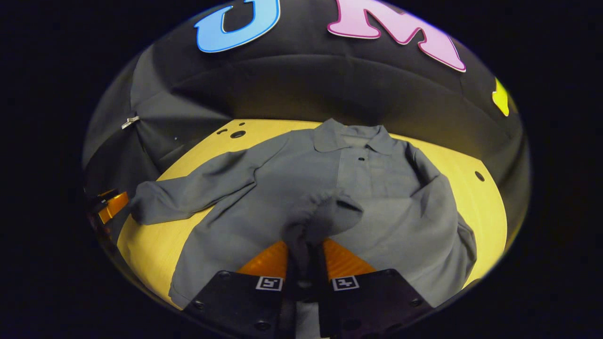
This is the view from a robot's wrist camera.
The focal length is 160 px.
need distance the spot at x=243, y=240 to the grey long-sleeved collared shirt at x=377, y=188
A) 412 millimeters
B) 91 millimeters
C) 150 millimeters
D) 249 millimeters
Answer: D) 249 millimeters
Please compute the straight-line distance between the spot at x=180, y=132 and the spot at x=255, y=135.
A) 395 millimeters
B) 255 millimeters
C) 611 millimeters
D) 164 millimeters
Answer: A) 395 millimeters
What is the distance between the camera and the spot at x=243, y=240?
A) 187 millimeters
B) 275 millimeters
C) 593 millimeters
D) 404 millimeters
Answer: A) 187 millimeters
Tell me how far into the scene the spot at x=180, y=132 sits, measured from the camera.
A) 212 millimeters
B) 319 millimeters
C) 479 millimeters
Answer: C) 479 millimeters
For the grey long-sleeved collared shirt at x=377, y=188 and the spot at x=288, y=124, which is farther from the camera?
A) the spot at x=288, y=124
B) the grey long-sleeved collared shirt at x=377, y=188
Answer: A) the spot at x=288, y=124
